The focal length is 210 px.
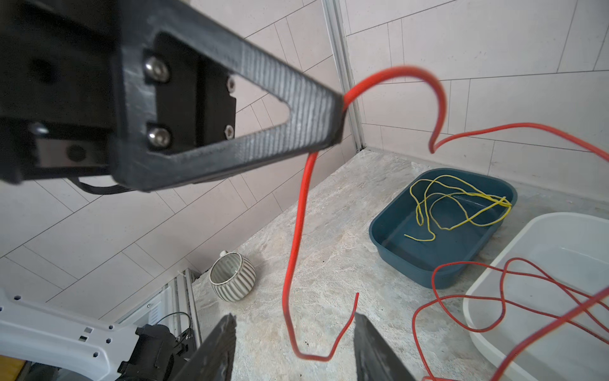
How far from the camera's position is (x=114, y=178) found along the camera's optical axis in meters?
0.084

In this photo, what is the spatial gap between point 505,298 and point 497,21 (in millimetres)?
430

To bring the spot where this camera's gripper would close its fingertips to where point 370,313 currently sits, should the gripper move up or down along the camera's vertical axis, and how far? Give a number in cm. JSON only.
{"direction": "down", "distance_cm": 13.0}

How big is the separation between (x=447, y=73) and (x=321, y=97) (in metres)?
0.572

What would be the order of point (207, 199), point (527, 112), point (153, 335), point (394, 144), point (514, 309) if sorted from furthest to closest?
point (394, 144), point (207, 199), point (527, 112), point (153, 335), point (514, 309)

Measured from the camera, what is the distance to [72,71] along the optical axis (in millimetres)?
71

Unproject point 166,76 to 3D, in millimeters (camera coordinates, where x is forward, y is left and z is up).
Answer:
(75, 45, 43)

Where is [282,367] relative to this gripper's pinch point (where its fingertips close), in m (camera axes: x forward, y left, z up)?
(0.280, 0.017, -0.215)

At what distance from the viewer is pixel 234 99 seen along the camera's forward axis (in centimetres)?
11.1

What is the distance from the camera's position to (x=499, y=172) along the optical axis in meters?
0.491

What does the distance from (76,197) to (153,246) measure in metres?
0.197

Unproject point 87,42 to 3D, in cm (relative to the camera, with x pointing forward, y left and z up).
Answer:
(7.2, 6.9, 5.1)

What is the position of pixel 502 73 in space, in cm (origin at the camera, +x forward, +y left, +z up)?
(39.8, -38.8, 22.9)

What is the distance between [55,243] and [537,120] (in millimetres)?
1027

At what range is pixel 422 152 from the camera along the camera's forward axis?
63.2 cm

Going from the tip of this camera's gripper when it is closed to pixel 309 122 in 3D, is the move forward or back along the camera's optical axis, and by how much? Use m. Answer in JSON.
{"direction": "back", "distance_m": 0.025}

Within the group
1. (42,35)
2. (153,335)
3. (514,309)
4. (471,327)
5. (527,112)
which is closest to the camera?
(42,35)

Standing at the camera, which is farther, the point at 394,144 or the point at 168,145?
the point at 394,144

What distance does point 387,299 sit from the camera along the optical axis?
0.386 m

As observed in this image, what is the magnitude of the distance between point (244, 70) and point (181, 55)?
0.030m

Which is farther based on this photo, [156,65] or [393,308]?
[393,308]

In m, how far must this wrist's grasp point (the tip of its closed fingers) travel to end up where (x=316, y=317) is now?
0.356

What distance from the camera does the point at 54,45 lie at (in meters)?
0.067

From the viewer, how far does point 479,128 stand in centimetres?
47.7

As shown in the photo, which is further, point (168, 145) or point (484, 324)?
point (484, 324)

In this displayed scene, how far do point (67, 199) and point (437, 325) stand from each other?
76.6 cm

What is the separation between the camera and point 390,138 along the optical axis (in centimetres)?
70.2
